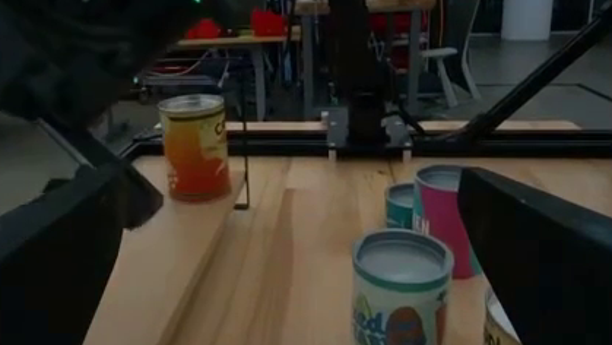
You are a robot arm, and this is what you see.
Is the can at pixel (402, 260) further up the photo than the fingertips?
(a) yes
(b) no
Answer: b
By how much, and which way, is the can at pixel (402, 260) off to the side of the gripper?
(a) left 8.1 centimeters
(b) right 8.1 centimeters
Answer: b
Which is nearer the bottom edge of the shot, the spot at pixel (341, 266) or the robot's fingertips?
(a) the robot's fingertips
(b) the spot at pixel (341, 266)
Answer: b
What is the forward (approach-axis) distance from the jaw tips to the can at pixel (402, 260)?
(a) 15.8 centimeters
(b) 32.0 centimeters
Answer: a
